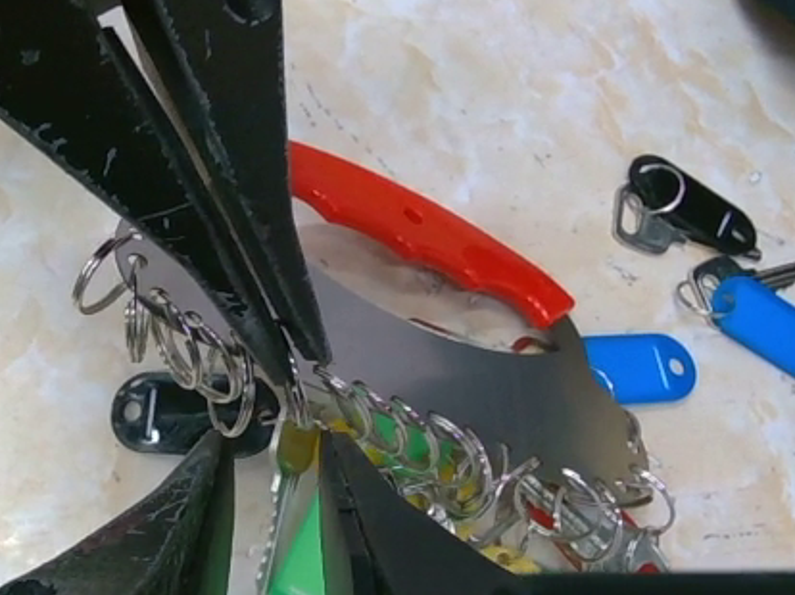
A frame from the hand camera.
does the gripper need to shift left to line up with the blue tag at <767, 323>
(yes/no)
no

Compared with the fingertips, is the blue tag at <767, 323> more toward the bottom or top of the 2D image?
The blue tag at <767, 323> is closer to the top edge than the fingertips.

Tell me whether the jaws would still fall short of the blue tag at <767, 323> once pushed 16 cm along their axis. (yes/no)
no

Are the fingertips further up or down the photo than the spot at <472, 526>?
In the photo, the fingertips appear further up.

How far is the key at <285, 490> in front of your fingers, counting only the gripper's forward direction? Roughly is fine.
That'd be 2 cm.

